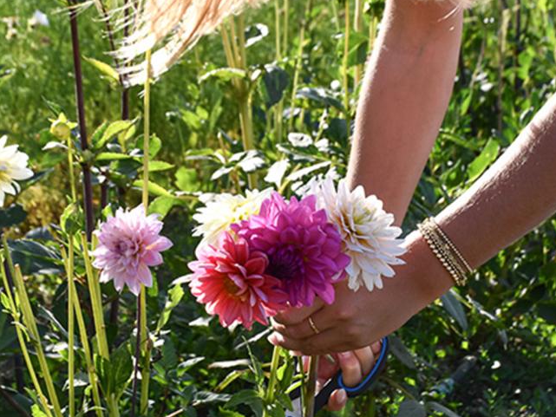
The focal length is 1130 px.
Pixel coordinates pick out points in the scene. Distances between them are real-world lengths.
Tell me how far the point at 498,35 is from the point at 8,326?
7.66ft

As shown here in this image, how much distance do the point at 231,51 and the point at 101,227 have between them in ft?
4.18

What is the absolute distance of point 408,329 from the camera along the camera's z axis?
2465 mm

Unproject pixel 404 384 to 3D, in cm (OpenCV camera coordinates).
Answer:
(22, 31, 199)

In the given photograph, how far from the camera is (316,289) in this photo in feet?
3.62

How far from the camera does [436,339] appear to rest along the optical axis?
2.43 meters

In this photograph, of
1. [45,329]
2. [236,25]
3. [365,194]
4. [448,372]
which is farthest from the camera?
[236,25]

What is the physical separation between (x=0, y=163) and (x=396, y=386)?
3.04 ft

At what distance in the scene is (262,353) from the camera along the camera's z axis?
2.06 metres

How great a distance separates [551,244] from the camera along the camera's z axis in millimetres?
2653

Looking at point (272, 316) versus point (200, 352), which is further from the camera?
point (200, 352)

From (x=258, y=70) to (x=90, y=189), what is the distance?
2.56 ft

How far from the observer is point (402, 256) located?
1.28 meters

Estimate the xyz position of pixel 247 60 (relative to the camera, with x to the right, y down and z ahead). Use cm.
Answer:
(-9, -45, 341)

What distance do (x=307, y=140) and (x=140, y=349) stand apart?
84 centimetres

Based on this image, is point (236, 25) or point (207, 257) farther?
point (236, 25)

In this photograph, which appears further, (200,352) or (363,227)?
(200,352)

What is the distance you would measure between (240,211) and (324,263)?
0.12 m

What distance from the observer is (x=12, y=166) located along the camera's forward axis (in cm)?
121

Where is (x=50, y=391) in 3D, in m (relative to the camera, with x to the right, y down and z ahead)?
(-0.25, 0.20, 1.24)

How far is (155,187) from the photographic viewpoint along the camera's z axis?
1.61 m

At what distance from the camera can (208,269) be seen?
1.10 metres

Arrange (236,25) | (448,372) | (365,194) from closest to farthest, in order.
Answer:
(365,194) < (448,372) < (236,25)
